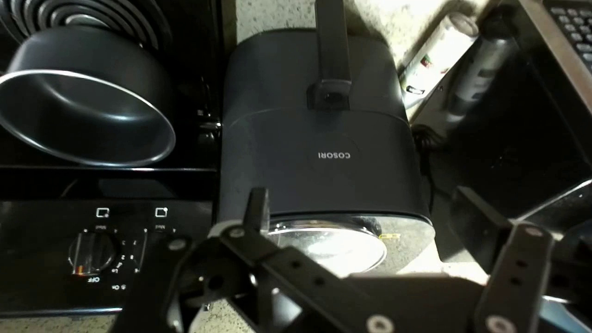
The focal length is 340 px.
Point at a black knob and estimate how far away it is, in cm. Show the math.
Position in the image: (91, 248)
Opposite edges: (92, 232), (92, 274)
Size in the image = 274 - 232 = 42 px
Physical size ≈ 4.9 cm
Distance = focal length * physical size / size in the image = 340 * 4.9 / 42 = 39.7 cm
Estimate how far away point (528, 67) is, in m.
0.401
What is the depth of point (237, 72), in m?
0.452
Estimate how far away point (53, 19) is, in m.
0.377
